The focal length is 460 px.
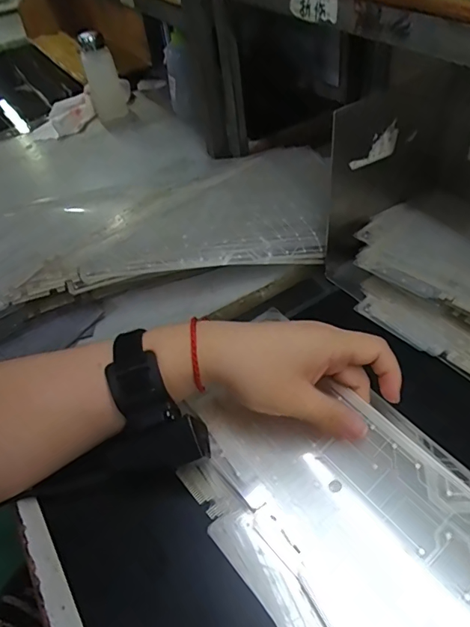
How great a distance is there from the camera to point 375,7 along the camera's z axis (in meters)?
0.329

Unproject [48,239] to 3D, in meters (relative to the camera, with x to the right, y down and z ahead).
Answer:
(-0.190, -0.076, 0.463)

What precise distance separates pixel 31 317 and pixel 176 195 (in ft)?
0.660

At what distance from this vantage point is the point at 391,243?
0.440 meters

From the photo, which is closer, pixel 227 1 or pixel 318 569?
pixel 318 569

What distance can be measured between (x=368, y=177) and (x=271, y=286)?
0.478 feet

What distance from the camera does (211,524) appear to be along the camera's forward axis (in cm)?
31.7

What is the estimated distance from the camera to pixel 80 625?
28.3 cm

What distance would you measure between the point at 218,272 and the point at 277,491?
252mm

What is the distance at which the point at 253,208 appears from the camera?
484mm

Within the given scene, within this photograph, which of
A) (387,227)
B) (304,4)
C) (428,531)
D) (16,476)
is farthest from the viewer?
(387,227)

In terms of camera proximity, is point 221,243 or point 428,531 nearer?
point 428,531

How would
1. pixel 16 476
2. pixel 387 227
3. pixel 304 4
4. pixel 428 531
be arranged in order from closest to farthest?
1. pixel 428 531
2. pixel 16 476
3. pixel 304 4
4. pixel 387 227

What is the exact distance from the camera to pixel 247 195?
495 mm

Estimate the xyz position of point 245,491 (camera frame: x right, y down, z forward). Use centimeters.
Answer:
(0.7, 12.7, 32.6)

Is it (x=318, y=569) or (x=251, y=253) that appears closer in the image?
(x=318, y=569)

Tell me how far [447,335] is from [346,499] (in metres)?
0.177

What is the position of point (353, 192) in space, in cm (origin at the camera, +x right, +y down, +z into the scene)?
(11.4, -11.7, 44.0)

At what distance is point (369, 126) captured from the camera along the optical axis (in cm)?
39.8

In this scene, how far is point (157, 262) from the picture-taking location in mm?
442

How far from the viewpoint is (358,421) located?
12.47 inches

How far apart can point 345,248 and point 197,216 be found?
0.517ft

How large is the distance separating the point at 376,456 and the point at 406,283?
0.531 feet
